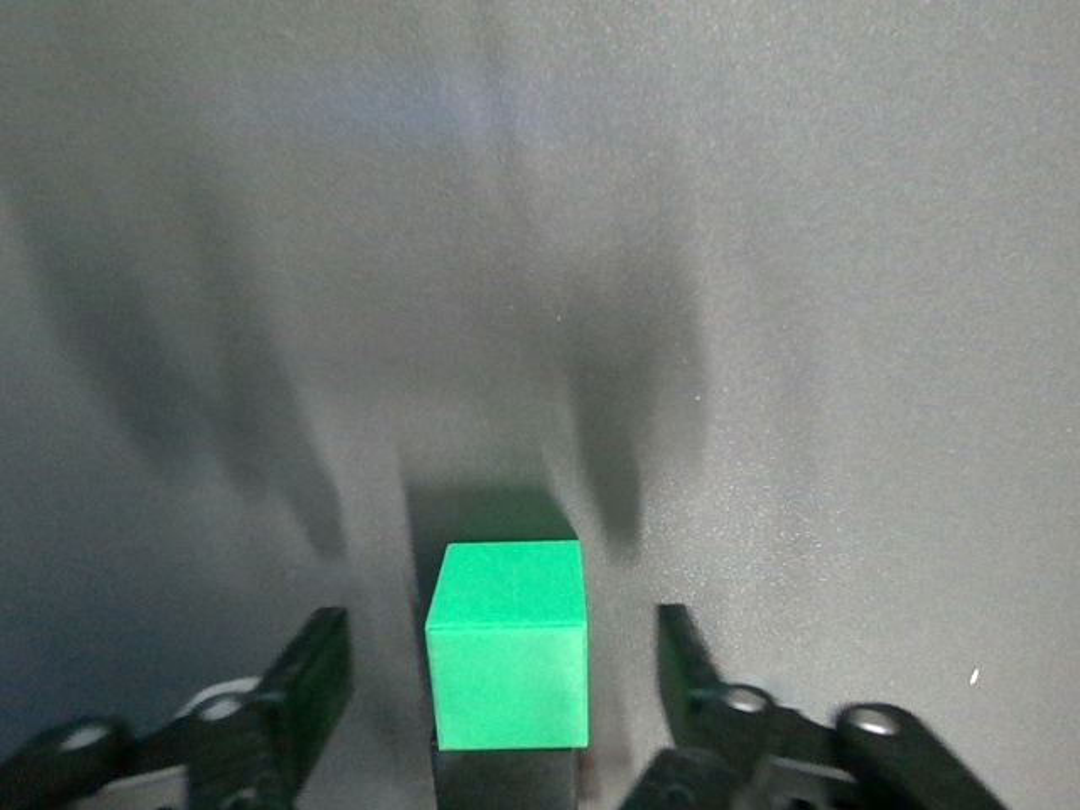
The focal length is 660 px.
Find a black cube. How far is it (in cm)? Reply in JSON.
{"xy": [503, 785], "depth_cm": 14.9}
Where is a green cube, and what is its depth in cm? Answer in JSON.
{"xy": [507, 640], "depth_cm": 13.3}
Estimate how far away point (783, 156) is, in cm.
14.0
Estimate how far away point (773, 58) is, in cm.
13.3
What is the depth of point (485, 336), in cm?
15.5
